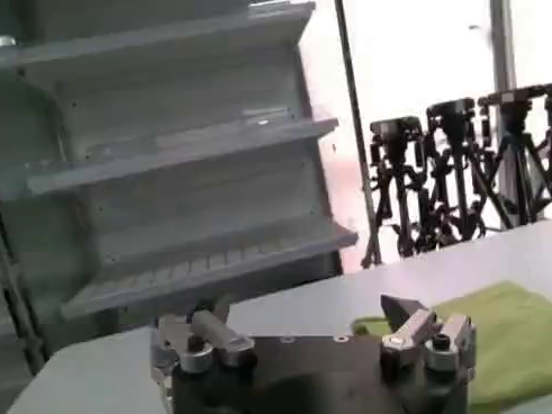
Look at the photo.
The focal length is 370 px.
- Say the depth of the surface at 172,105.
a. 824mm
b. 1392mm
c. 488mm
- b
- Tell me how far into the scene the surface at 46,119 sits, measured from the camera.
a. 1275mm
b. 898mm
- a
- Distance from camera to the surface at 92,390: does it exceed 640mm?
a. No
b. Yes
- a
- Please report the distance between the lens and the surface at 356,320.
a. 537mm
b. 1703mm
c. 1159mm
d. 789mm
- a
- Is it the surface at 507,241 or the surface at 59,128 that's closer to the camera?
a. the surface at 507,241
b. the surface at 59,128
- a
